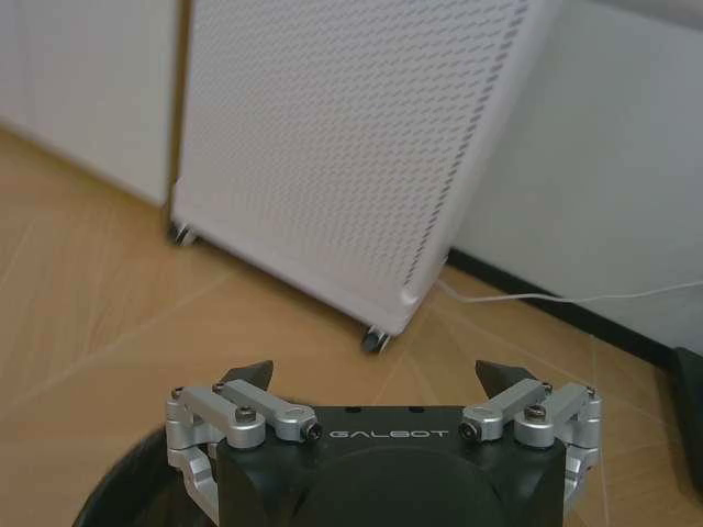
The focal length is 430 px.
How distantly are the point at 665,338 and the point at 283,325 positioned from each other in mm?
947

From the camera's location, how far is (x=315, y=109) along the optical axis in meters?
0.708

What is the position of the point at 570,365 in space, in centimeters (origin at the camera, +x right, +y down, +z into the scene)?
(50.8, 22.1, 100.6)

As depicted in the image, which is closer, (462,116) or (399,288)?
(462,116)

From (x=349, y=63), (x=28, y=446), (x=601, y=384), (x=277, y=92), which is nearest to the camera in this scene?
(x=28, y=446)

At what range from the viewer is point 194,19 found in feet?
2.436

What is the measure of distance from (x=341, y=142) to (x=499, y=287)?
691mm

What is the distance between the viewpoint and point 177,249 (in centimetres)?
94.8

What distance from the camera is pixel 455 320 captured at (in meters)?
1.028

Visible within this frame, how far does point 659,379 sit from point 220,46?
1.220 metres

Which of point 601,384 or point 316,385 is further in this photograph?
point 601,384

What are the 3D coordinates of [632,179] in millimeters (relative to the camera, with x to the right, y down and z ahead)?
(634, -206, 977)

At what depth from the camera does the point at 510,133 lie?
1040 millimetres

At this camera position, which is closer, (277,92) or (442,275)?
(277,92)

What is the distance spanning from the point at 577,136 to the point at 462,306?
18.72 inches

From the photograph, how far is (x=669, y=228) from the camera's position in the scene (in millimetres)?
983

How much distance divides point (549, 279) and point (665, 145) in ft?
1.296

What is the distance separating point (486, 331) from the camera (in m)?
1.027

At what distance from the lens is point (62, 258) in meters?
0.825

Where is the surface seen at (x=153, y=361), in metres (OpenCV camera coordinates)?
(-0.318, 0.146, 0.688)

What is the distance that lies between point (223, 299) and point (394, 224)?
0.376 metres

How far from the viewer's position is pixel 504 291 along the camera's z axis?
1189 millimetres

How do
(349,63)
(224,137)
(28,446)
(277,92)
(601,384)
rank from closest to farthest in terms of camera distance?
(28,446)
(349,63)
(277,92)
(224,137)
(601,384)
